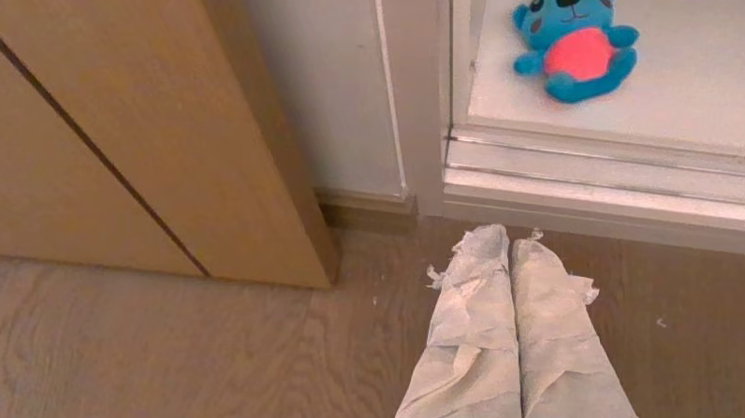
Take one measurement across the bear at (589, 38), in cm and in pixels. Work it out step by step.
Actual size ≈ 13.9 cm
Edge pixels: (527, 44), (639, 35)
Apparent size = √((639 - 527)² + (44 - 35)²) = 112 px
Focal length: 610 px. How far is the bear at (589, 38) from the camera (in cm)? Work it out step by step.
Depth = focal length × actual size / apparent size = 610 × 13.9 / 112 = 75.7 cm
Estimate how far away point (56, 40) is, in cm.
39.7
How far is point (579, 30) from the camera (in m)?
0.744
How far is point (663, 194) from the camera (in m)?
0.751
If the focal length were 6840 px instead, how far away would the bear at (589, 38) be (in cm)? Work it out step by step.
Depth = focal length × actual size / apparent size = 6840 × 13.9 / 112 = 848.9 cm
